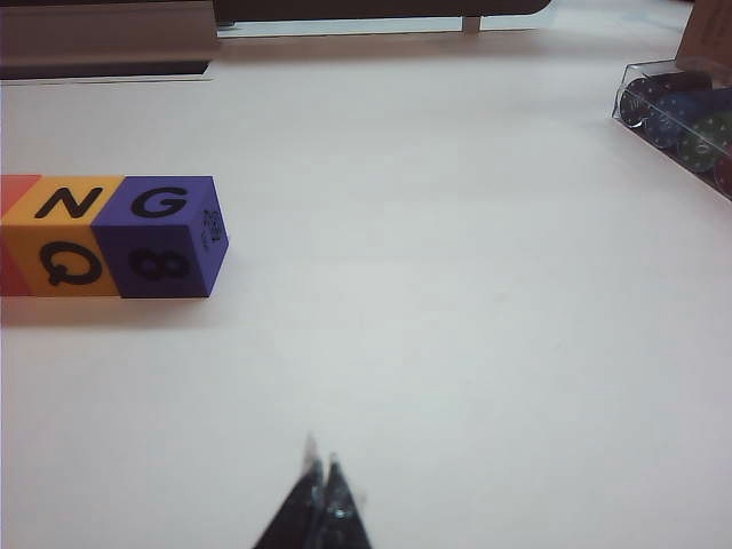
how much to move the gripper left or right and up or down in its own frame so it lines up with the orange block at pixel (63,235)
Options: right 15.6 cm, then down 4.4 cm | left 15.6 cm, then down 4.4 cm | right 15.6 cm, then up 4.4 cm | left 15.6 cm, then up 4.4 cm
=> left 15.6 cm, then down 4.4 cm
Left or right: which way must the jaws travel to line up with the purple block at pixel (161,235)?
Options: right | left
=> left
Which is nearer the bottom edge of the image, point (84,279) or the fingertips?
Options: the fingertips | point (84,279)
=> the fingertips
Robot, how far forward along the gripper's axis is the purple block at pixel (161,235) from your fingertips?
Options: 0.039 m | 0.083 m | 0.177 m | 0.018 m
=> 0.177 m
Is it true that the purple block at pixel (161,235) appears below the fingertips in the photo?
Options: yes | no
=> no
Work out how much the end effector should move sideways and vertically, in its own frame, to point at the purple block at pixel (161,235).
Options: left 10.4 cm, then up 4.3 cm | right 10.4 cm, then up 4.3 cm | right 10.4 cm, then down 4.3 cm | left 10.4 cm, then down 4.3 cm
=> left 10.4 cm, then down 4.3 cm
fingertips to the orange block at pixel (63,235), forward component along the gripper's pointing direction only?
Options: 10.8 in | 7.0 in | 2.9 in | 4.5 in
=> 7.0 in
